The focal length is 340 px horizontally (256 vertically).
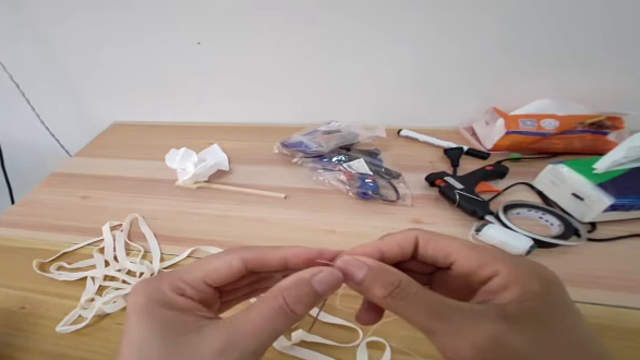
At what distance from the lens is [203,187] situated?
0.504 metres

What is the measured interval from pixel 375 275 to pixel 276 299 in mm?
44

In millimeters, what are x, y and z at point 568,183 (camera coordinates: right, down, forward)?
(292, 6, 496)

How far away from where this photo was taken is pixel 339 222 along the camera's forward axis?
0.459 meters

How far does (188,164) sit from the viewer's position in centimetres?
50.1

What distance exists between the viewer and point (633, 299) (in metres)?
0.415

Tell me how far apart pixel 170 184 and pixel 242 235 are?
7.25 inches

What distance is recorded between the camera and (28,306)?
1.035 ft

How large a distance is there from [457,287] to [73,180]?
0.586 m

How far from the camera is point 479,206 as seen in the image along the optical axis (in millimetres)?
478

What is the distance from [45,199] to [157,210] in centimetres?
19.6

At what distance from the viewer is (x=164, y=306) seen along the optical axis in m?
0.129

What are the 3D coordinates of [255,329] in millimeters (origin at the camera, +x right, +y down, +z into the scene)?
(-25, 75, 128)

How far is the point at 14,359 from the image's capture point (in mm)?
273

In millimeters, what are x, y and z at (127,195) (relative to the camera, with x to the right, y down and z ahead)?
(-295, 31, 481)

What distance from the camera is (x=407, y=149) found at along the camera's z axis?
24.44 inches

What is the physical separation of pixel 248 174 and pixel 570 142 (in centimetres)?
49.0
